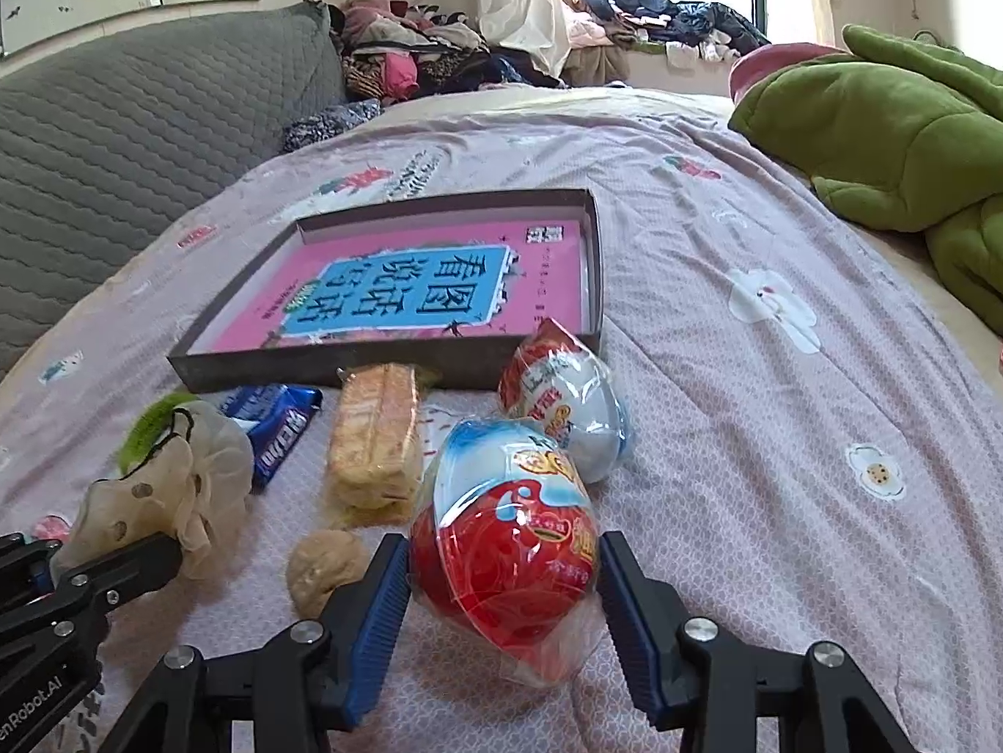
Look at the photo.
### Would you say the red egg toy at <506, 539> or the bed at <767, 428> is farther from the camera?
the bed

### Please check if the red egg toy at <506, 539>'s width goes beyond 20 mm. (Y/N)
Y

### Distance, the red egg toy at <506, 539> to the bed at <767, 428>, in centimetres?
~15.3 cm

